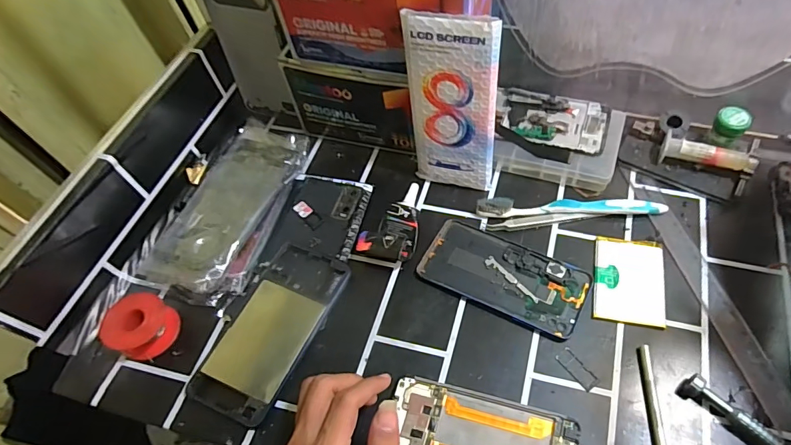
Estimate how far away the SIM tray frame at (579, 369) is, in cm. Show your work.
Endpoints: (560, 351), (594, 388)
Actual size ≈ 4.2 cm
Size in the image = √((594 − 560)² + (388 − 351)²) = 50 px
Focal length ≈ 440 px
Depth = focal length × actual size / size in the image = 440 × 4.2 / 50 = 37.0 cm
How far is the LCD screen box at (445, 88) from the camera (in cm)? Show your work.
Endpoints: (451, 14), (441, 183)
Actual size ≈ 15.8 cm
Size in the image = √((451 − 441)² + (183 − 14)²) = 169 px
Depth = focal length × actual size / size in the image = 440 × 15.8 / 169 = 41.1 cm
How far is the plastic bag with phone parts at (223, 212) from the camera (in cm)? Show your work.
Endpoints: (300, 135), (192, 304)
Actual size ≈ 20.3 cm
Size in the image = √((300 − 192)² + (304 − 135)²) = 201 px
Depth = focal length × actual size / size in the image = 440 × 20.3 / 201 = 44.4 cm
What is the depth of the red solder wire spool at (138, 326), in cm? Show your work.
Endpoints: (99, 326), (180, 326)
Actual size ≈ 7.3 cm
Size in the image = 180 − 99 = 81 px
Depth = focal length × actual size / size in the image = 440 × 7.3 / 81 = 39.7 cm
